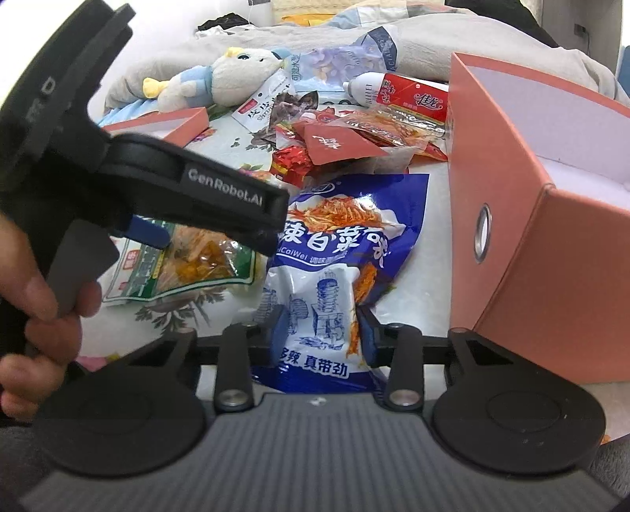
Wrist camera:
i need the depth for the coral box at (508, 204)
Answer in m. around 0.085m
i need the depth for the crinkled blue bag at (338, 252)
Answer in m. around 0.160m
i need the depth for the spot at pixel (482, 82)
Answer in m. around 0.265m
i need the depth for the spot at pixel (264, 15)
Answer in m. around 1.607m
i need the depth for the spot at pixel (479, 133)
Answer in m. around 0.134m
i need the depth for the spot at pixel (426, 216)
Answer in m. around 0.233m
